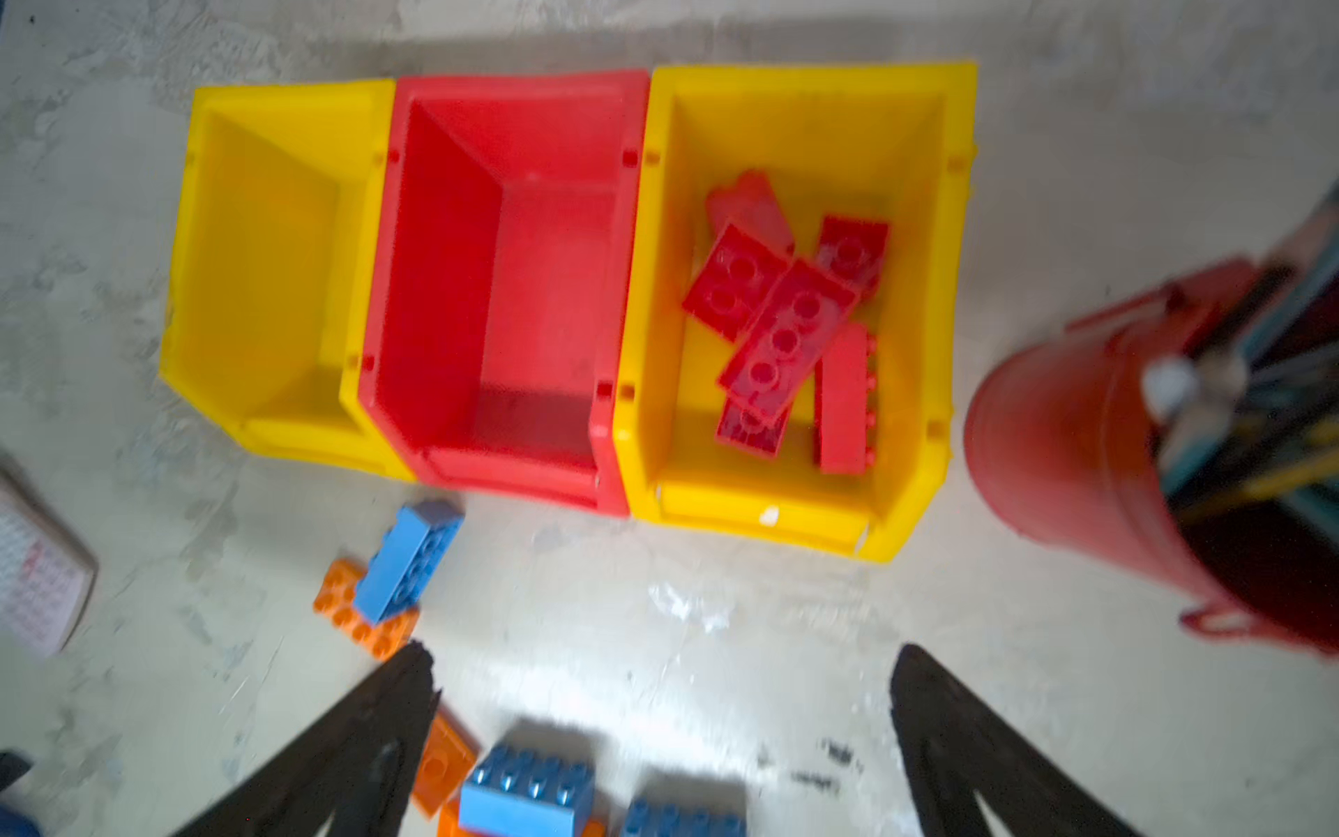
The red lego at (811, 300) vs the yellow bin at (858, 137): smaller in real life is the red lego.
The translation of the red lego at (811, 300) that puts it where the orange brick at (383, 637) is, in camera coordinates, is 23.3 cm left, 17.3 cm down and 8.0 cm forward.
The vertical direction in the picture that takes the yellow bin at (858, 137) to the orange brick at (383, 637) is down.
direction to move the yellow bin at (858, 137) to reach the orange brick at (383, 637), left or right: left
